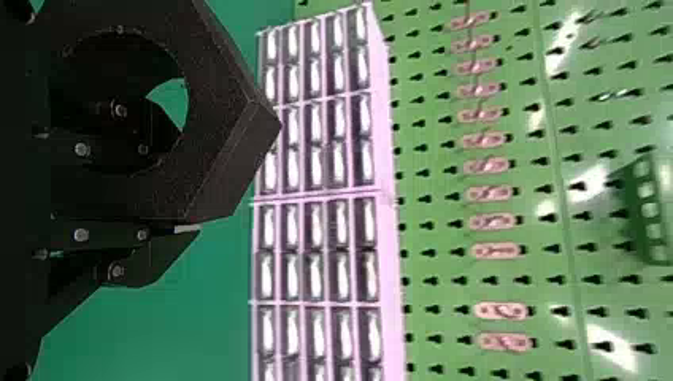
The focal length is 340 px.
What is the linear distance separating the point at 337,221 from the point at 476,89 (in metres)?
0.374

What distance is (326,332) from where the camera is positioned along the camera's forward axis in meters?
0.501

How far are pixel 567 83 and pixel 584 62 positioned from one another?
0.045m

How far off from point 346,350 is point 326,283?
98 mm

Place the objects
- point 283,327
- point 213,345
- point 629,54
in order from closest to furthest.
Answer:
point 213,345, point 283,327, point 629,54

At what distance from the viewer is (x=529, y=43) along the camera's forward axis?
0.625 m

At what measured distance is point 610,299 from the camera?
51.9 centimetres

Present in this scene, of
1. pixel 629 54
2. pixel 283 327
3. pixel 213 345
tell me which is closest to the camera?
pixel 213 345

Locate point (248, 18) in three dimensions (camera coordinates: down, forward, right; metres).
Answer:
(-0.322, 0.624, -0.164)

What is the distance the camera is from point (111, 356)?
1.091ft

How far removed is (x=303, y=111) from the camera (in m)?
0.584

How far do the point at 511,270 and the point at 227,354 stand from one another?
1.536ft

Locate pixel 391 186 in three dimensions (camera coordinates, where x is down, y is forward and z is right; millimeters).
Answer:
(-13, 617, 95)

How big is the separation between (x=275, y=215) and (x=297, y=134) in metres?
0.140

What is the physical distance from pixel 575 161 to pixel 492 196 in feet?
0.480

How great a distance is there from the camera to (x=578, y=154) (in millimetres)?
569

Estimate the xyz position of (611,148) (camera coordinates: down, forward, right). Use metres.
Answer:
(-0.074, 0.553, 0.447)

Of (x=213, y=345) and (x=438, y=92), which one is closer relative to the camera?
(x=213, y=345)

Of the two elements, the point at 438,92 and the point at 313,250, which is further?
the point at 438,92

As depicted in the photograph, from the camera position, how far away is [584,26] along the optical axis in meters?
0.598

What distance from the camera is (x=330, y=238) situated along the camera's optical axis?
524mm

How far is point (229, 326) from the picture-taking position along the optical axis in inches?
19.66

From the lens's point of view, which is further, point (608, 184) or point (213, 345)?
point (608, 184)
